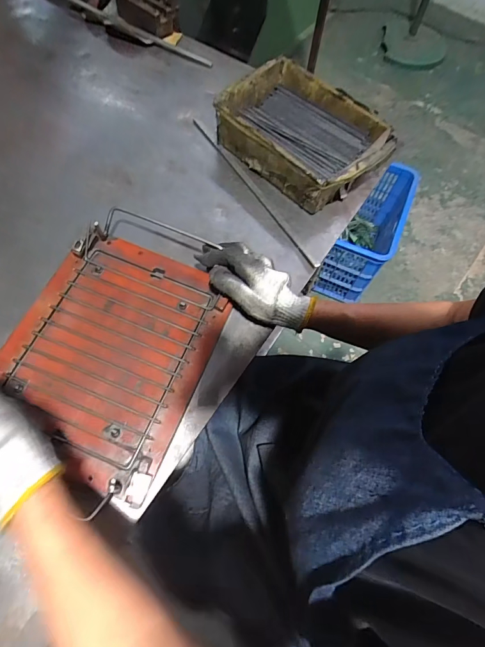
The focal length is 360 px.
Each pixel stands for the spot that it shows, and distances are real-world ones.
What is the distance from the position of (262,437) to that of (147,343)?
0.709 ft

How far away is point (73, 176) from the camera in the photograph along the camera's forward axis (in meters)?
0.584

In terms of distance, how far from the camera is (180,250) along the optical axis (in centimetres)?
54.5

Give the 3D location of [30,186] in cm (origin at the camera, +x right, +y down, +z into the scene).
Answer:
(-33.4, -21.6, 57.0)

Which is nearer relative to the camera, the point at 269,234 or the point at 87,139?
the point at 269,234

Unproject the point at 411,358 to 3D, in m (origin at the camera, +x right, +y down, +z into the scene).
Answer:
(0.142, 0.029, 0.304)

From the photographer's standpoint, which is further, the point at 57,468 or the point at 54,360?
the point at 54,360

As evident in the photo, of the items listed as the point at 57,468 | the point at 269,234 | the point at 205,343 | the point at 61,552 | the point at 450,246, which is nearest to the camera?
the point at 61,552

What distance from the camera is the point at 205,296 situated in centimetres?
50.6

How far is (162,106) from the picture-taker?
2.243 ft

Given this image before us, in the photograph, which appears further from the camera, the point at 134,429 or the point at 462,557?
the point at 134,429

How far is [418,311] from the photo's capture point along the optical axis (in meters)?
0.449

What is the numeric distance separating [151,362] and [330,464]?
27.0 centimetres

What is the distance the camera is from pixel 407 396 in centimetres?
27.1

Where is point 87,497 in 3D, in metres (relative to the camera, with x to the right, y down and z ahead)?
(-0.173, 0.194, 0.406)

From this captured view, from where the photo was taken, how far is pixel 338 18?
5.807 ft

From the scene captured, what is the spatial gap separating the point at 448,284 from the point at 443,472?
1375mm

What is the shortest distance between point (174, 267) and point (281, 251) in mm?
165

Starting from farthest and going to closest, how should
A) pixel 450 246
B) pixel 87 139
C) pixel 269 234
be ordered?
pixel 450 246 > pixel 87 139 > pixel 269 234

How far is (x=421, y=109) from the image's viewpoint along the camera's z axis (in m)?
1.700

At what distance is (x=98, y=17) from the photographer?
775 millimetres

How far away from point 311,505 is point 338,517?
1.32 inches

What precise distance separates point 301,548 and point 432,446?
0.118 meters
